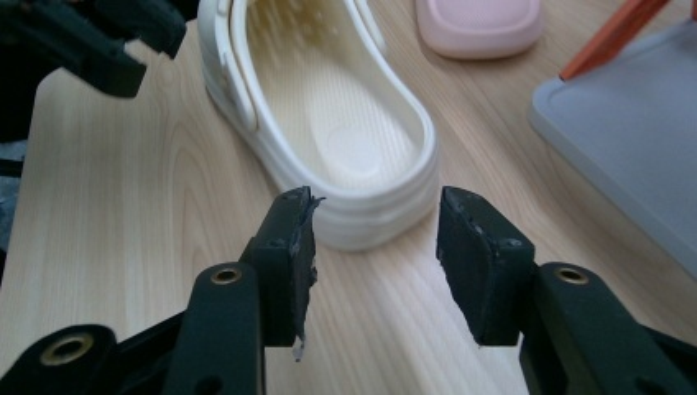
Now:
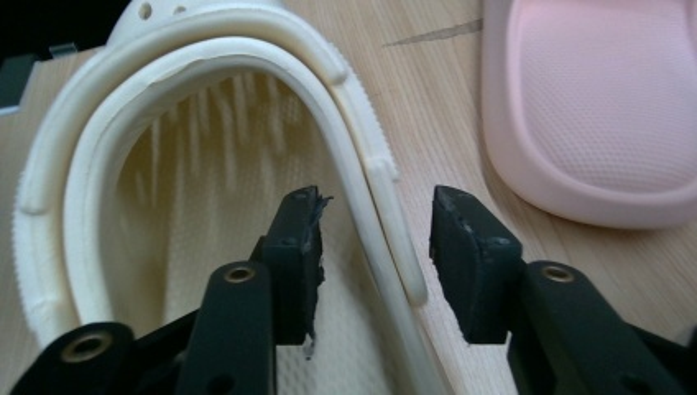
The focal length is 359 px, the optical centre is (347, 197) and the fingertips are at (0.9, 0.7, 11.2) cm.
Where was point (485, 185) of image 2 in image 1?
[424, 56]
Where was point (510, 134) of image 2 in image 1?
[428, 13]
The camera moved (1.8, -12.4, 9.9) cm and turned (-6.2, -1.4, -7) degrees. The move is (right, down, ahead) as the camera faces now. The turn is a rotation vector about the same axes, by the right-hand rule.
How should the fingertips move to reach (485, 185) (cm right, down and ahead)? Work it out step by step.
Same point in image 1: (424, 56)
Lens distortion: small
With the camera's turn undone = (424, 56) rotated by (6.2, 1.4, 7) degrees = (457, 20)
Shift in y = 20 − 185 = -165 px
Pixels from centre = 20 − 197 = -177 px
Depth = (focal length × move down − pixels from centre × move ahead) / shift = (359 × (-12.4) − (-177) × 9.9) / (-165) = (-4451.6 − (-1752.3)) / (-165) = -2699.3 / (-165) = 16.4 cm
Right of the camera = (x − centre x) × depth / focal length = (485 − 347) × 16.4 / 359 = 6.3 cm
Down from the camera = (y − centre y) × depth / focal length = (185 − 197) × 16.4 / 359 = -0.5 cm
From the fingertips = (right, down, depth) − fingertips = (6.3, -0.5, 16.4) − (0.9, 0.7, 11.2) = (5.4, -1.2, 5.2) cm
Between the fingers? no
